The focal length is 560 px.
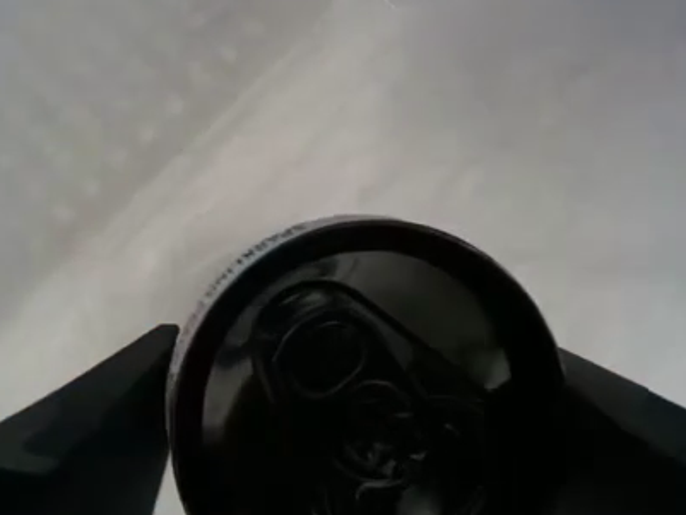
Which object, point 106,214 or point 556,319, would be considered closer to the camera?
point 106,214

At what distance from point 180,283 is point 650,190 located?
0.209m

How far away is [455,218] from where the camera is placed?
0.242m

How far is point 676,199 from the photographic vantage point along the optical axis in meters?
0.266

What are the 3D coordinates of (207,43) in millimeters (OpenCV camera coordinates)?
(-56, -88, 220)

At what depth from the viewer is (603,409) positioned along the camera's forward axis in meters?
0.074

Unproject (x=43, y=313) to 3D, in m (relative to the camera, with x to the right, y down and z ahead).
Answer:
(-0.117, 0.022, 0.204)

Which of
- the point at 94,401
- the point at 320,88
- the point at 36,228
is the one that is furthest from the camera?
the point at 320,88

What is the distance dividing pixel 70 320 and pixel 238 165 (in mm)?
91

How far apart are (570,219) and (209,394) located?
214 millimetres

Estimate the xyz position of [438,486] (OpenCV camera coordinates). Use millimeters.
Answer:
(13, 33, 82)

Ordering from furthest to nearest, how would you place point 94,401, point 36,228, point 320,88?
point 320,88
point 36,228
point 94,401

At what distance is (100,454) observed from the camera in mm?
64

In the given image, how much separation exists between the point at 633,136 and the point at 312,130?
5.68 inches

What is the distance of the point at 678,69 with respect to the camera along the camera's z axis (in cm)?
26.7

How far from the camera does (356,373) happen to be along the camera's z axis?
8.1 centimetres

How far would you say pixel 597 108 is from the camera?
25.8cm

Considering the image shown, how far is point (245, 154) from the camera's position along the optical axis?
223 millimetres

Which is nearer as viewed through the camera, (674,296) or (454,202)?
(454,202)

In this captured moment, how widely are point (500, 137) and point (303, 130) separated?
8.5 cm

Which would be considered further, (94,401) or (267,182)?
(267,182)

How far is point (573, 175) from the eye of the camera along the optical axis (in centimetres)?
25.5

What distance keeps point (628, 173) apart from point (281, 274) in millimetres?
228
